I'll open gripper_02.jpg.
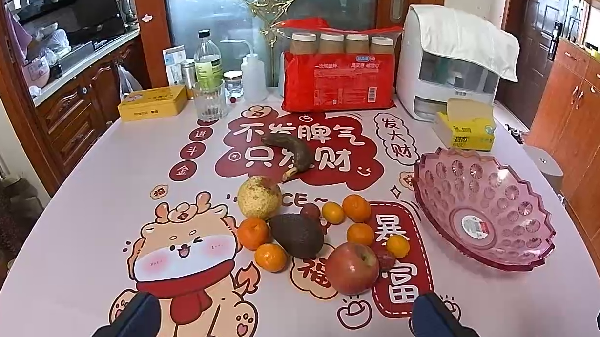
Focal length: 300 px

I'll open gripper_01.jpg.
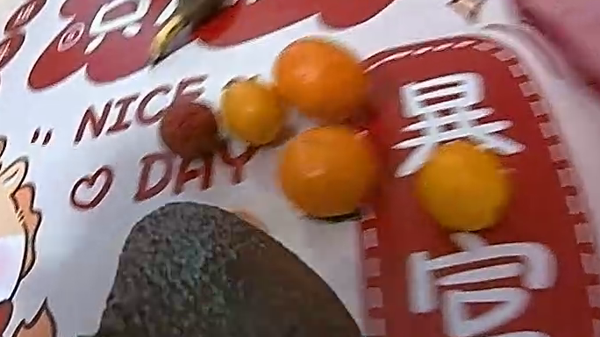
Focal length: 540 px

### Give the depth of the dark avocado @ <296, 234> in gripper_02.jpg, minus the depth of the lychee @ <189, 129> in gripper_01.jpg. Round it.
0.12 meters

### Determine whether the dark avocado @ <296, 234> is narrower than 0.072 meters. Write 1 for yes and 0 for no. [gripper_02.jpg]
1

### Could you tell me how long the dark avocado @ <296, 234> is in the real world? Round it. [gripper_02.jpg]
0.08 meters

